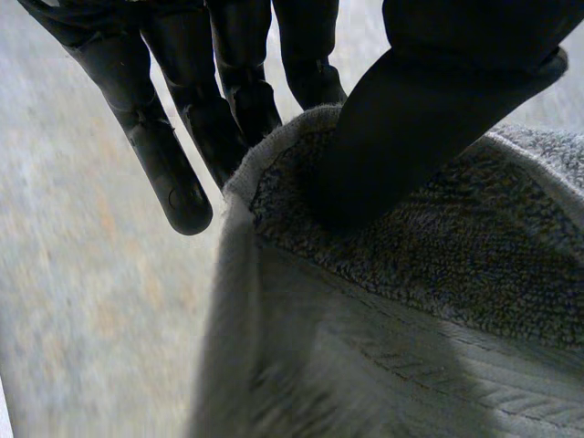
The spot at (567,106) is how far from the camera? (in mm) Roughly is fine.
896
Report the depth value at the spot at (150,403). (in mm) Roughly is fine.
617
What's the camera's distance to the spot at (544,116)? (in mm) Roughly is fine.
887
